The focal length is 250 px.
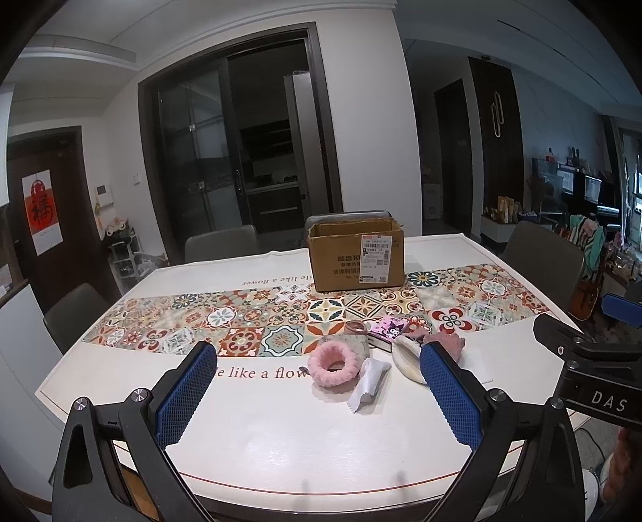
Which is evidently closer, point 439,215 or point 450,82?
point 450,82

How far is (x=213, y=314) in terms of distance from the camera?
0.608m

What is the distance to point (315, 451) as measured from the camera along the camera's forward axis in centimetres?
26.7

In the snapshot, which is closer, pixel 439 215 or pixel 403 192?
pixel 403 192

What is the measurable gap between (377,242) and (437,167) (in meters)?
3.578

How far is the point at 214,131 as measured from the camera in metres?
1.549

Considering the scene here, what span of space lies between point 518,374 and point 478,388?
1.252ft

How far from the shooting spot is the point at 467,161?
2.427 m

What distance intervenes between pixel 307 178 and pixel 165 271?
1.265 metres

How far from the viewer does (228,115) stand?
147.7 centimetres

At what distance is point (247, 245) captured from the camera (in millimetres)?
1011

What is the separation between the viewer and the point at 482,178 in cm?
215.2

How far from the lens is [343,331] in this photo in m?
0.491

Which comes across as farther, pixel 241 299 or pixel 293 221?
pixel 293 221

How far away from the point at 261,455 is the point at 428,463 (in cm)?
22.0

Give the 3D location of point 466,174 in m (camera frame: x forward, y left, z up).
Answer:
(2.530, -1.875, 1.255)

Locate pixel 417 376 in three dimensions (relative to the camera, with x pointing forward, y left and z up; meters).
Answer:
(0.339, -0.156, -0.161)

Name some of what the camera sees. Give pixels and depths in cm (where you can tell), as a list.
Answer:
- pink fluffy ring (333,363)
- desk (281,442): 28.4 cm
